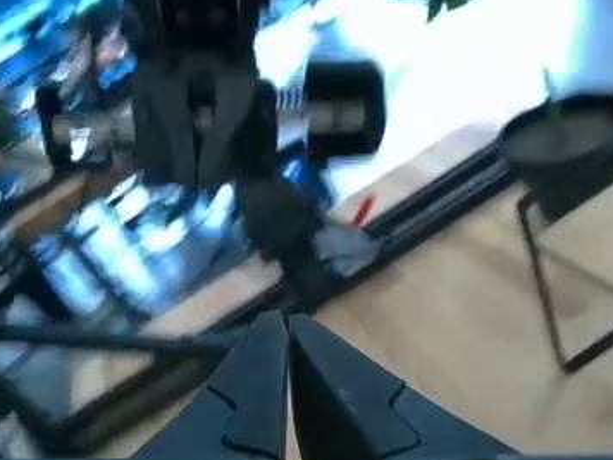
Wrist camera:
From where this photo was taken, how far away is the surface at column 415, row 278?
A: 0.646 m
B: 1.109 m
C: 1.903 m
=> A
farther from camera: the surface at column 216, row 131 or the surface at column 314, row 242?
A: the surface at column 216, row 131
B: the surface at column 314, row 242
=> B
how far away is the surface at column 216, row 131 from the surface at column 272, row 149
A: 0.025 m
B: 0.043 m
=> B
From where the camera is, is the surface at column 272, row 149 the more distant one compared to the surface at column 198, row 338?
A: Yes
B: No
=> B
How distant is the surface at column 317, row 355 from the surface at column 198, row 338?
A: 0.407 m
B: 0.577 m
=> B
Calculate the distance from the surface at column 314, row 242 to the surface at column 415, row 278.
A: 0.121 m
B: 0.042 m
C: 0.071 m
=> A
How far is the surface at column 477, row 355 from where the picture was taken?
A: 0.931 m
B: 0.529 m
=> B
